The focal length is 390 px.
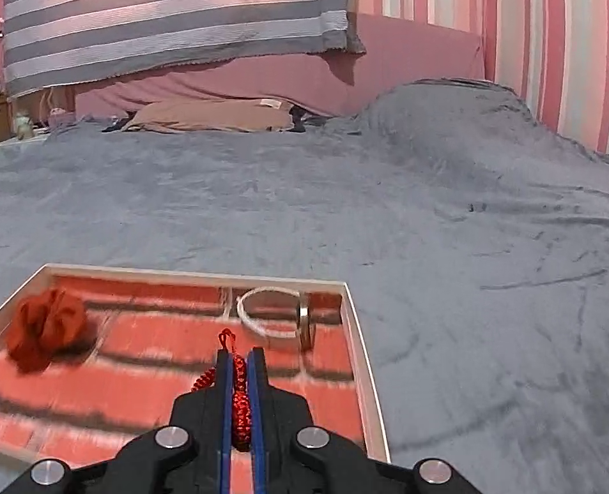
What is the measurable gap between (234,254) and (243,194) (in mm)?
248

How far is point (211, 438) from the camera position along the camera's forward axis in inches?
2.94

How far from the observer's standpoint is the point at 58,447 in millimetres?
206

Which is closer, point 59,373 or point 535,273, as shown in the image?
point 59,373

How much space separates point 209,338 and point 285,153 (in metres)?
0.798

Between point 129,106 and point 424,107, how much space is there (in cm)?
127.6

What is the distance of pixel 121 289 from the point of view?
384 mm

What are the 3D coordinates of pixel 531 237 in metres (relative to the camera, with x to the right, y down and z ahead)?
(0.339, -0.017, 0.517)

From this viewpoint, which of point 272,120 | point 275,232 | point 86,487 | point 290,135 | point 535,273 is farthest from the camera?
point 272,120

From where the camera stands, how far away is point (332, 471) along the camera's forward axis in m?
0.064

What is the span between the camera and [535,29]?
1244 millimetres

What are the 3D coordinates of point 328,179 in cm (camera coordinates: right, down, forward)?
(5.6, -15.1, 87.2)

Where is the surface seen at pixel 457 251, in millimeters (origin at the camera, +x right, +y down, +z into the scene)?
(226, 4, 552)

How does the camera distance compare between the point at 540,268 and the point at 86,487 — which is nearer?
the point at 86,487

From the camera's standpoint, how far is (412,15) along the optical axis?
65.87 inches

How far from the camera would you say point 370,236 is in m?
0.593

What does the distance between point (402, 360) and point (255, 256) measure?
0.239 metres

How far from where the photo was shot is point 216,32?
152.4 centimetres

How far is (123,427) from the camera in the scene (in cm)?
23.6

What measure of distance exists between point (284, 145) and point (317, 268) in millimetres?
749

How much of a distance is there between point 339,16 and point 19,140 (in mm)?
1628

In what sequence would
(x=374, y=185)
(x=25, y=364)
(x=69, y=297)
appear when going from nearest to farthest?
(x=25, y=364), (x=69, y=297), (x=374, y=185)

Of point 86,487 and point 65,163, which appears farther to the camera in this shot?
point 65,163
